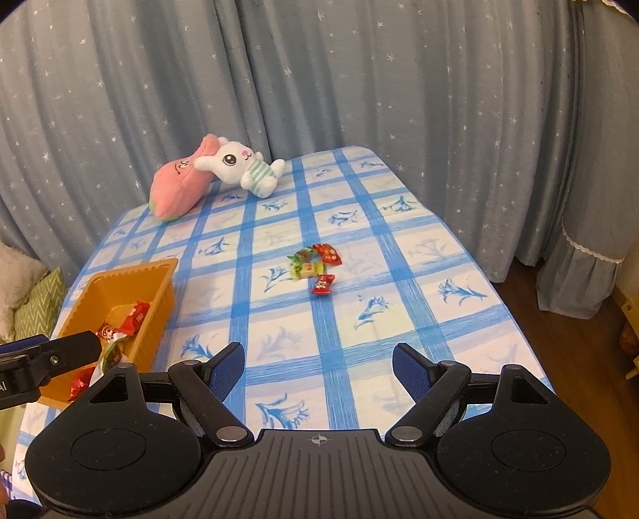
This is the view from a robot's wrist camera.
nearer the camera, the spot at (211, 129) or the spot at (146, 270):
The spot at (146, 270).
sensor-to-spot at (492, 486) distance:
3.7 centimetres.
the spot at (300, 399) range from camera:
29.9 centimetres.
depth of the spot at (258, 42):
62.1 centimetres.
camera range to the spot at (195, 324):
40.8 centimetres.
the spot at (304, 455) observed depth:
5.1 centimetres.
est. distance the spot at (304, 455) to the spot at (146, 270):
47.4 centimetres.
